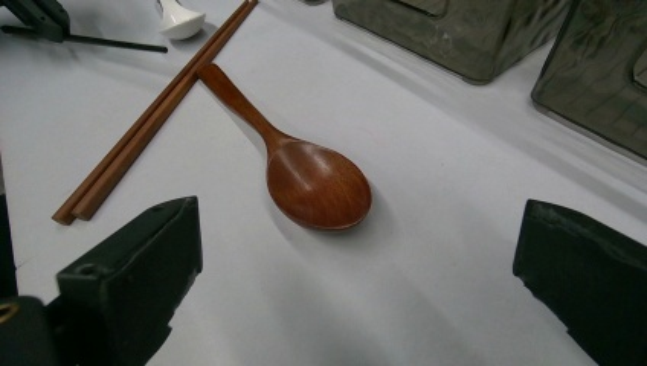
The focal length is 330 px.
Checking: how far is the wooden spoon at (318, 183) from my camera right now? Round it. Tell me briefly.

Along the camera's viewing axis, the wooden spoon at (318, 183) is 6 inches out.

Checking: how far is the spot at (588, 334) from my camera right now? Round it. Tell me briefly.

Along the camera's viewing axis, the spot at (588, 334) is 3 inches out.

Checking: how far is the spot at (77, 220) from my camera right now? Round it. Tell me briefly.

Along the camera's viewing axis, the spot at (77, 220) is 7 inches out.

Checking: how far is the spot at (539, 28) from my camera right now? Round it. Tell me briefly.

Along the camera's viewing axis, the spot at (539, 28) is 8 inches out.

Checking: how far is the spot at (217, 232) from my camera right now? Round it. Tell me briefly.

Along the camera's viewing axis, the spot at (217, 232) is 6 inches out.

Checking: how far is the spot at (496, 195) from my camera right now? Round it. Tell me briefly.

Along the camera's viewing axis, the spot at (496, 195) is 6 inches out.

